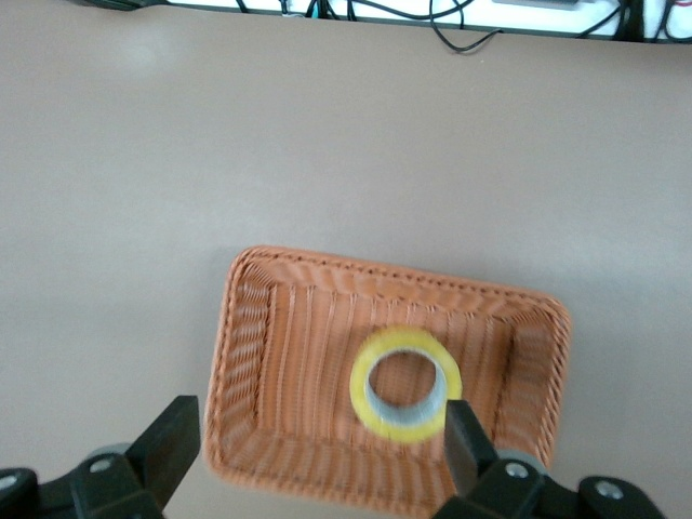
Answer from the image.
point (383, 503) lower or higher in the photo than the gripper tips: Lower
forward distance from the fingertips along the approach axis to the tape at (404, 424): 25.4 cm
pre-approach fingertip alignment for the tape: Right: 6.7 cm and down: 12.5 cm
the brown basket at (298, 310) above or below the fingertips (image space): Above
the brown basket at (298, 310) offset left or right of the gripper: Left: 4.7 cm
